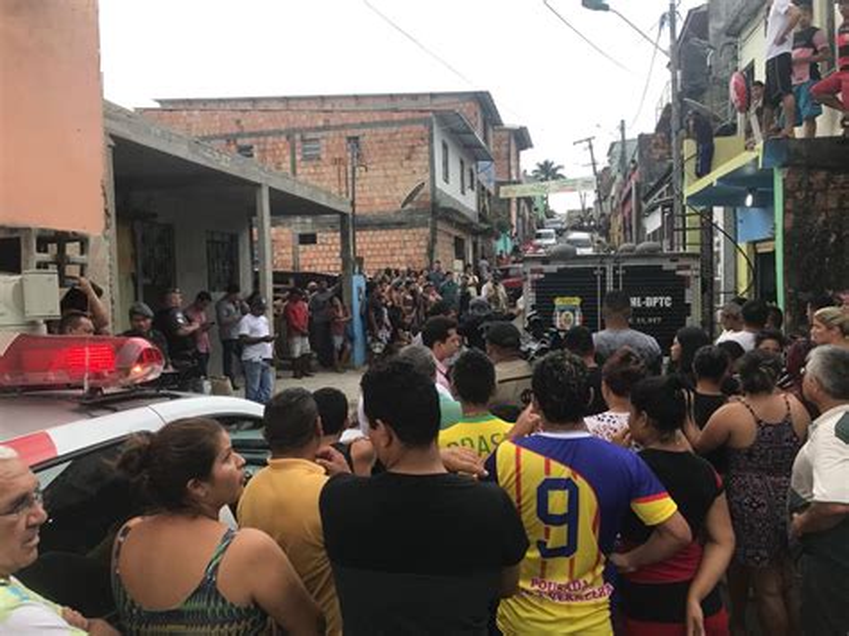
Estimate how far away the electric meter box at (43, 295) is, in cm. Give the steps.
Opposite edges: (42, 269), (42, 320)
Actual size ≈ 19.8 cm
Size in the image = 320 - 269 = 51 px
Focal length ≈ 750 px
Depth = focal length × actual size / size in the image = 750 × 19.8 / 51 = 291.2 cm
